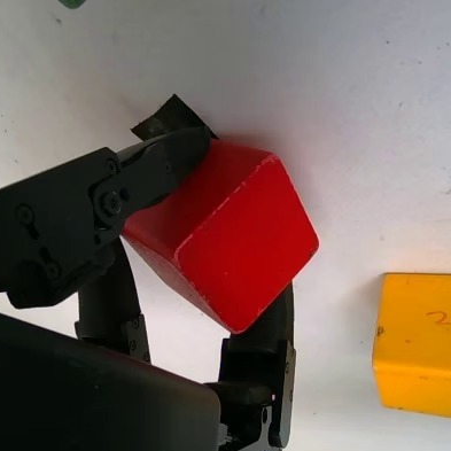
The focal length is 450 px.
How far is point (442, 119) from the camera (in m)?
0.136
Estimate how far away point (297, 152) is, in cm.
16.4
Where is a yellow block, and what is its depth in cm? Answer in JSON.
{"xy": [444, 356], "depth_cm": 16.5}
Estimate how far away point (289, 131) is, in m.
0.158
